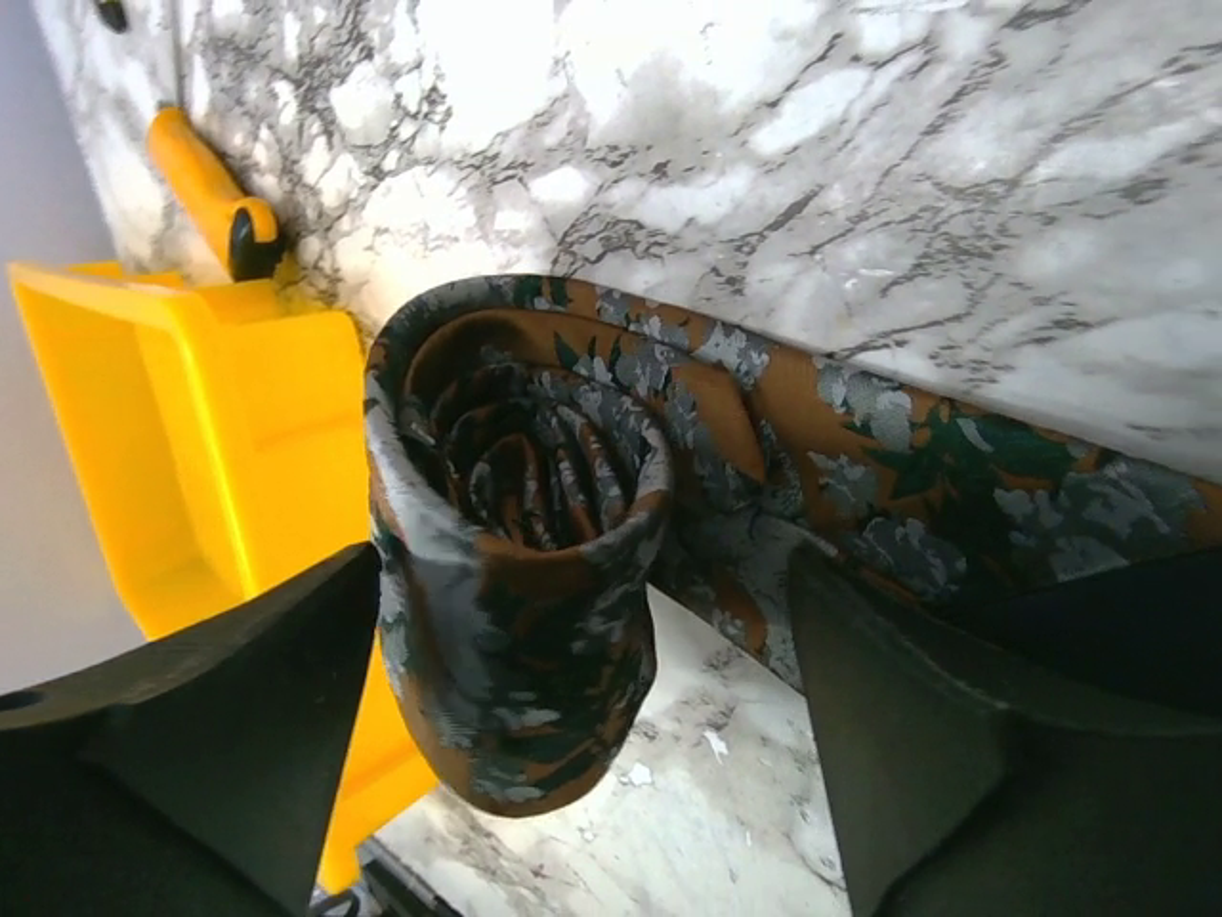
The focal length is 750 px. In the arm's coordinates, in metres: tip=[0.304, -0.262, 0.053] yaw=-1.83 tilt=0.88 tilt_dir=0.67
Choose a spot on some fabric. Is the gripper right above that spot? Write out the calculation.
Fabric: pixel (583, 444)
Going straight down, the gripper lands at: (583, 562)
Gap right in the image ≈ -0.017 m
Gap up in the image ≈ 0.016 m
Image right, in the arm's axes = (cos(yaw), sin(yaw)) = (cos(-1.83), sin(-1.83)) = (-0.256, -0.967)
Image up, in the arm's axes = (-sin(yaw), cos(yaw)) = (0.967, -0.256)
Move = gap right × image right + gap up × image up = -0.017 × (-0.256, -0.967) + 0.016 × (0.967, -0.256) = (0.020, 0.012) m
New position = tip + move = (0.304, -0.262) + (0.020, 0.012) = (0.324, -0.250) m
Distance to move = √(0.020² + 0.012²) = 0.023 m
Lined up (within 0.02 m)? 0.023 ≥ 0.02, so no
